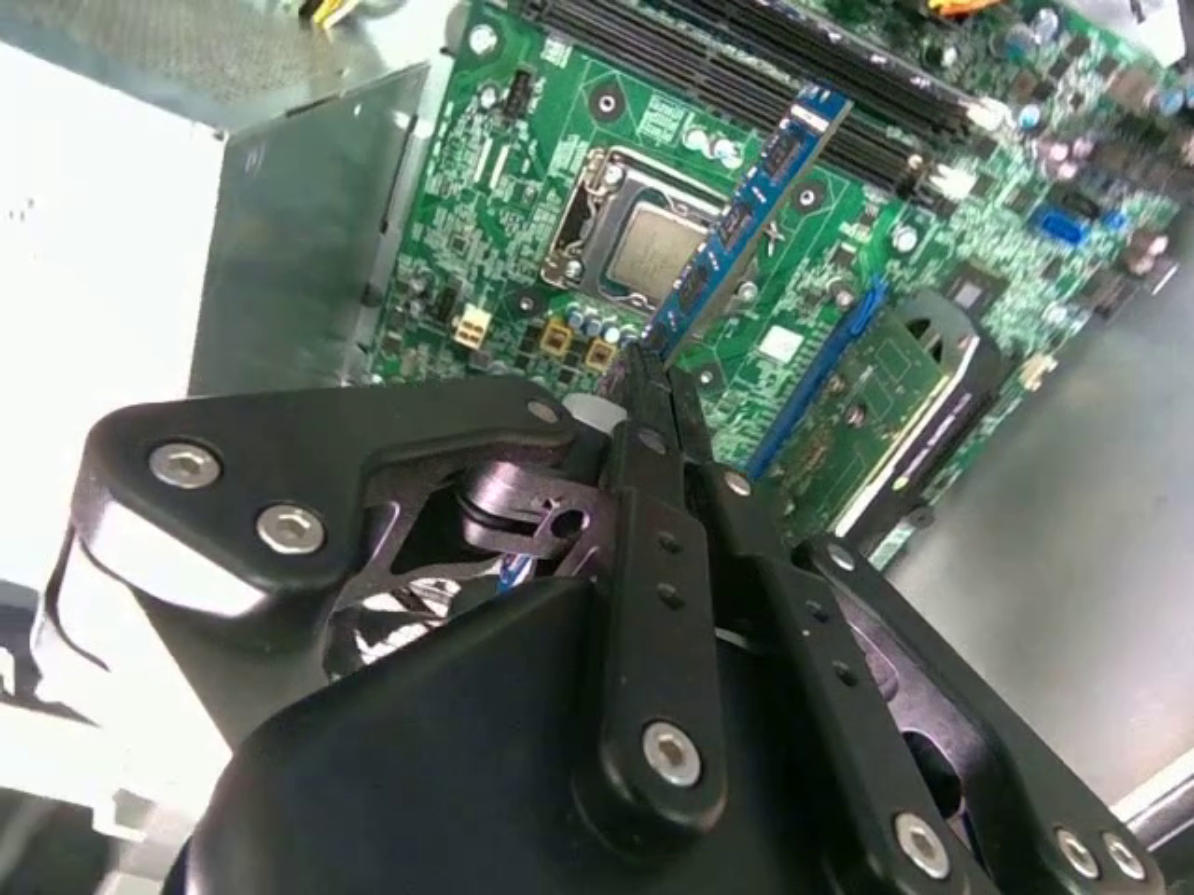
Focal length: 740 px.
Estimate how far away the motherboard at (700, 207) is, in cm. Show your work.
Physical span ~ 24.9 cm
Endpoints: (436, 131), (1099, 323)
Apparent span = sqrt((1099 - 436)**2 + (323 - 131)**2) = 690 px
Distance from the camera = focal length * physical span / apparent span = 740 * 24.9 / 690 = 26.7 cm
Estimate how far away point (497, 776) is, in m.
0.06
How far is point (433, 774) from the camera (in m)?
0.06
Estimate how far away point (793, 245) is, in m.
0.26
